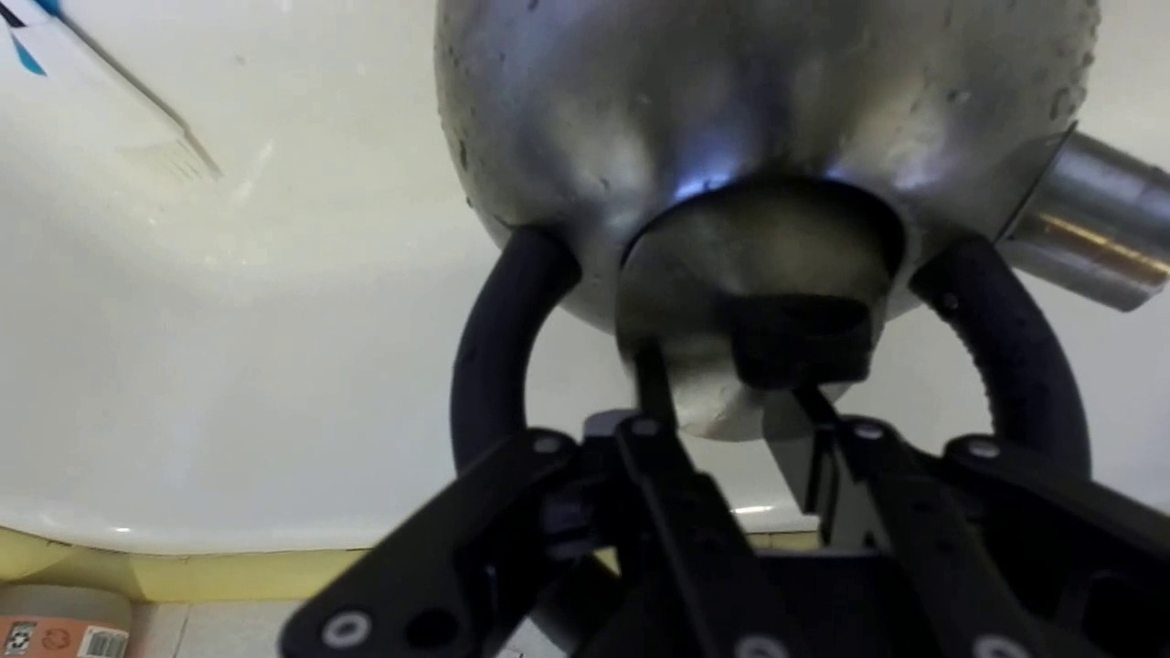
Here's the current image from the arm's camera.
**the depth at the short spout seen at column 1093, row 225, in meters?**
Maybe 0.153 meters.

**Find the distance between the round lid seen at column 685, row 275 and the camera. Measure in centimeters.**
It's 13.7 centimeters away.

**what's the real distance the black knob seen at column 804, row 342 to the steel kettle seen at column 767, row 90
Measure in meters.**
It's about 0.047 meters.

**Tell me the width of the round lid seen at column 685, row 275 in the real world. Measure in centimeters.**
Maybe 5.6 centimeters.

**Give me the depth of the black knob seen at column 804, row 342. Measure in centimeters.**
Its depth is about 12.9 centimeters.

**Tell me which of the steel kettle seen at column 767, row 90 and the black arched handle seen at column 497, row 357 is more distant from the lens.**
The black arched handle sits farther back.

